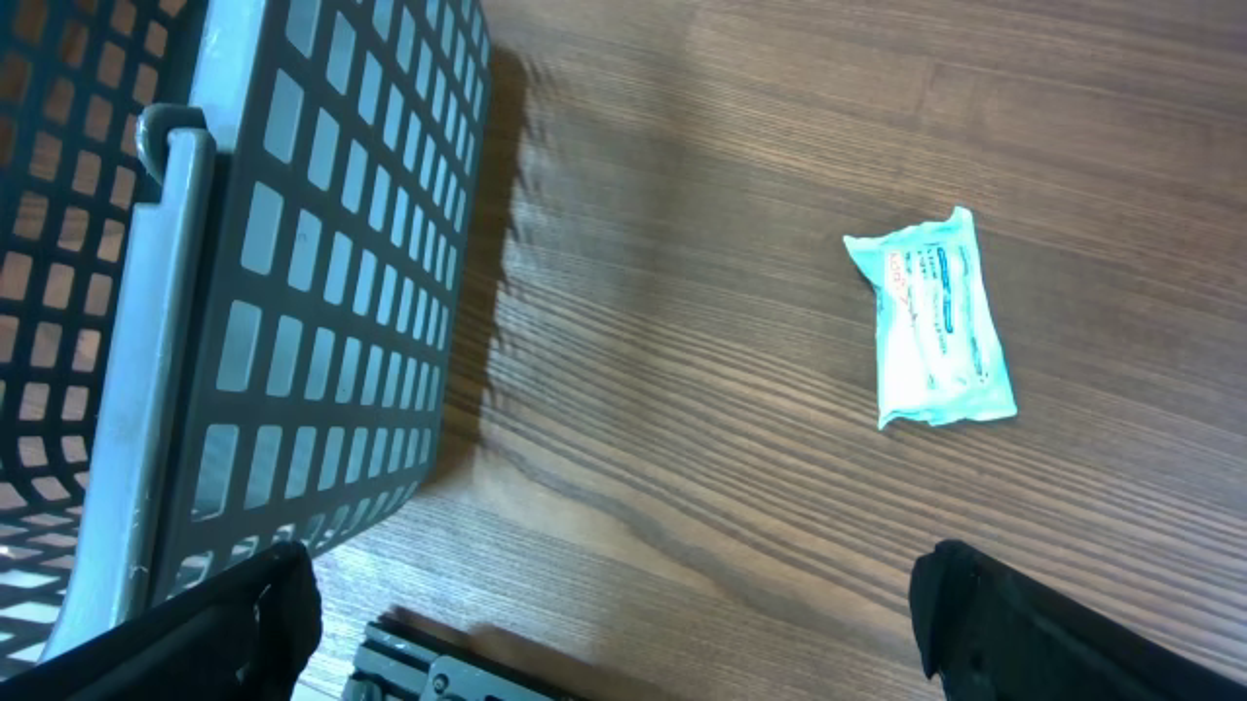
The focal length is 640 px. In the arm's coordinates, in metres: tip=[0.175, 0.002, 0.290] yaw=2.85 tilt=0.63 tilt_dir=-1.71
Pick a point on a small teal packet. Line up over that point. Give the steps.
Small teal packet: pixel (932, 322)
Going straight down, the gripper lands at: (675, 485)
Error right in the image ~ 0.147 m
Error up in the image ~ 0.094 m
Image right, in the arm's axes = (cos(yaw), sin(yaw)) = (cos(2.85), sin(2.85)) = (-0.958, 0.287)
Image up, in the arm's axes = (-sin(yaw), cos(yaw)) = (-0.287, -0.958)
Move = error right * image right + error up * image up = 0.147 * (-0.958, 0.287) + 0.094 * (-0.287, -0.958) = (-0.168, -0.048) m
Target = tip + move = (0.175, 0.002) + (-0.168, -0.048) = (0.007, -0.046) m
Distance to move = sqrt((-0.168)**2 + (-0.048)**2) = 0.175 m
Lined up already (within 0.02 m)? 0.175 >= 0.02, so no
